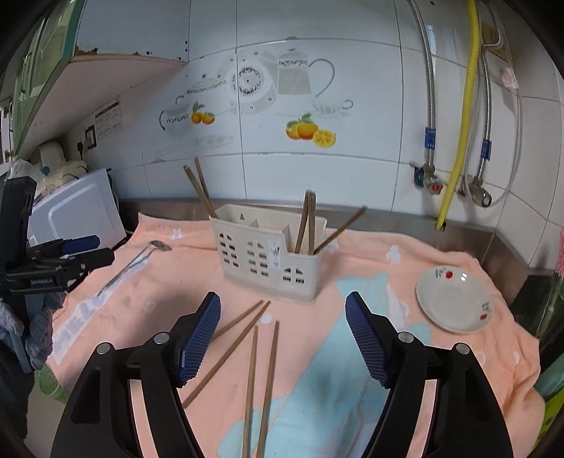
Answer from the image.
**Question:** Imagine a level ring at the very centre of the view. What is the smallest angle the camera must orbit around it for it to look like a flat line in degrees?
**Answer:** 30°

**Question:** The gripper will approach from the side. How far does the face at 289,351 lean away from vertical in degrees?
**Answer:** 90°

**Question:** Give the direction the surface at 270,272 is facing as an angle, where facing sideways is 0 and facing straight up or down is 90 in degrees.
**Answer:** 1°

